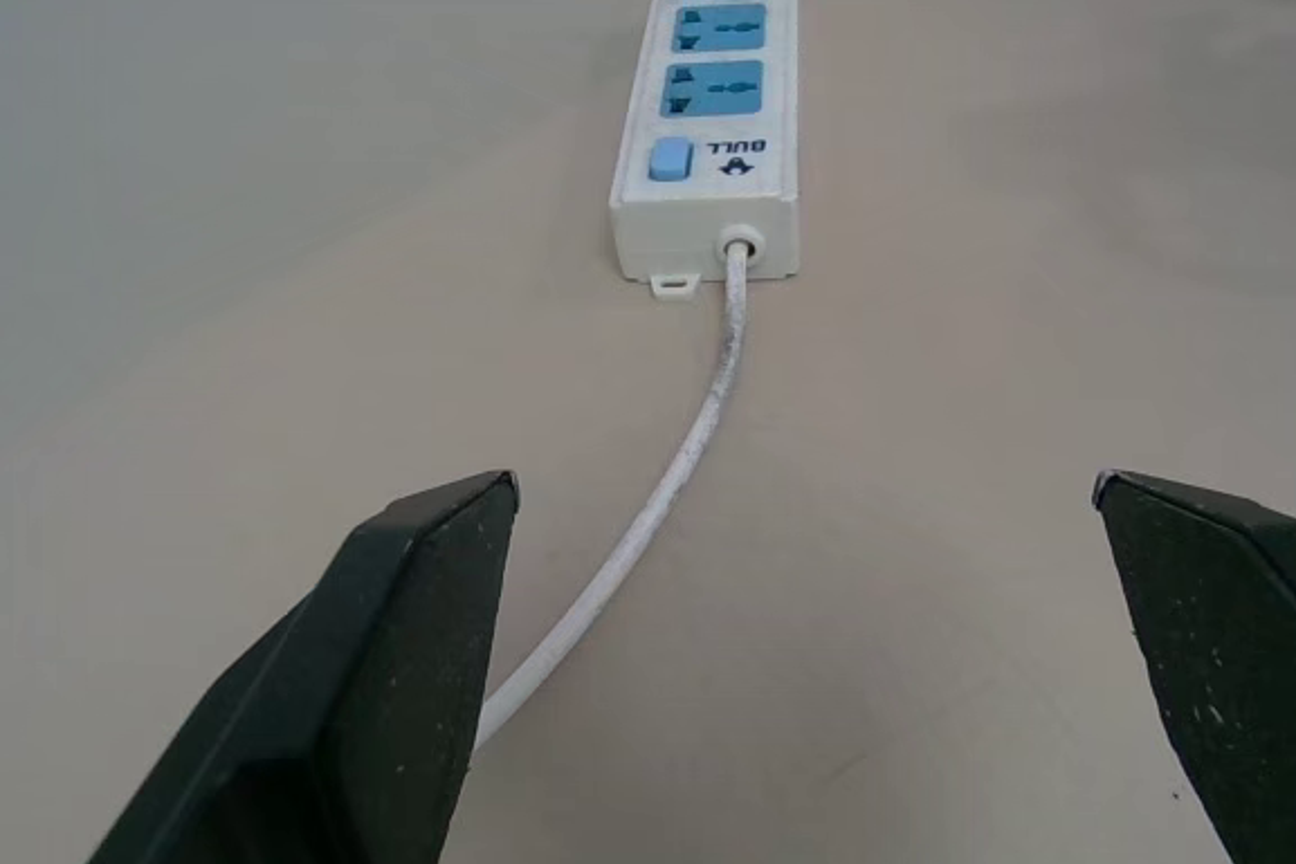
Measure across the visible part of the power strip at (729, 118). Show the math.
Physical size ≈ 5.0 cm
Edge pixels: (626, 119), (795, 118)
Apparent size = √((795 − 626)² + (119 − 118)²) = 169 px
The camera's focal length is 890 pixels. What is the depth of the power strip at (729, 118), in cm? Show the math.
Depth = focal length × physical size ÷ apparent size = 890 × 5.0 ÷ 169 = 26.3 cm
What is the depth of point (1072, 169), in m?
0.287
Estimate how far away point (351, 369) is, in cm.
25.0
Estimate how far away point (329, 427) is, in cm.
23.8
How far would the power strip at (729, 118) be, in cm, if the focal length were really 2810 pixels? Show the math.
Depth = focal length × physical size ÷ apparent size = 2810 × 5.0 ÷ 169 = 83.1 cm
